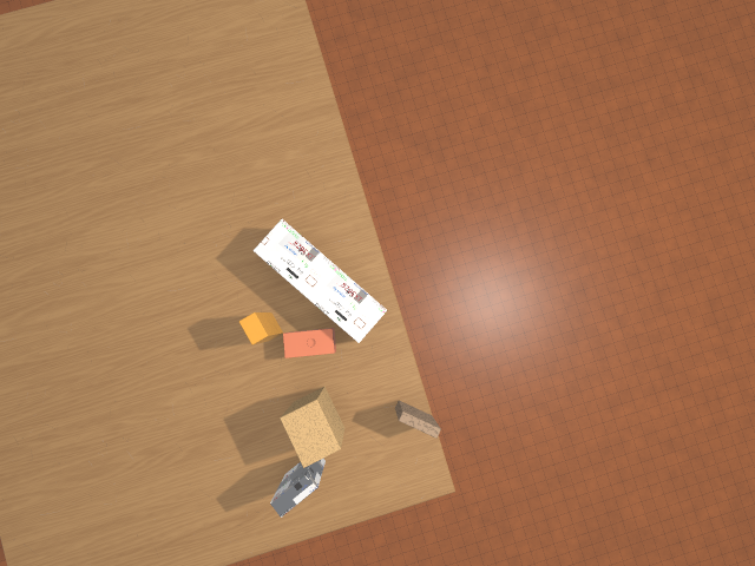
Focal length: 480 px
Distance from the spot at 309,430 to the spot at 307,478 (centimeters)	6.6 centimeters
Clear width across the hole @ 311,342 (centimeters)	1.4 centimeters
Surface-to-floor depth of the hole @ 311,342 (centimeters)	0.4 centimeters
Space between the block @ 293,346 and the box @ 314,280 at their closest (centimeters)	1.2 centimeters
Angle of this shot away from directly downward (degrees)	4 degrees
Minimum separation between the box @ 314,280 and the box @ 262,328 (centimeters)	6.3 centimeters
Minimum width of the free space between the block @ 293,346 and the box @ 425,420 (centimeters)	13.4 centimeters
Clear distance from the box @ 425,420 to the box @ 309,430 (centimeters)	9.0 centimeters
